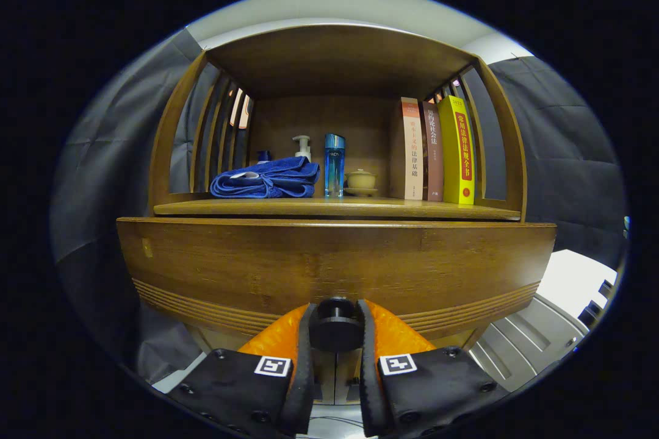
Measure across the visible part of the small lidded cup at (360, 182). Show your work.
Physical span ≈ 7.9 cm
Endpoints: (345, 182), (375, 182)
Span in the image = 375 - 345 = 30 px
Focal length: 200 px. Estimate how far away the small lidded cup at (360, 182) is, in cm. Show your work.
Distance from the camera = focal length * physical span / span in the image = 200 * 7.9 / 30 = 52.7 cm
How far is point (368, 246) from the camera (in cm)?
15.2
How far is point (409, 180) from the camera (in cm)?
40.8
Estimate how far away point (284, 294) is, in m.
0.160
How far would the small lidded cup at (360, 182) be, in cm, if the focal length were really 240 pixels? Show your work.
Distance from the camera = focal length * physical span / span in the image = 240 * 7.9 / 30 = 63.2 cm
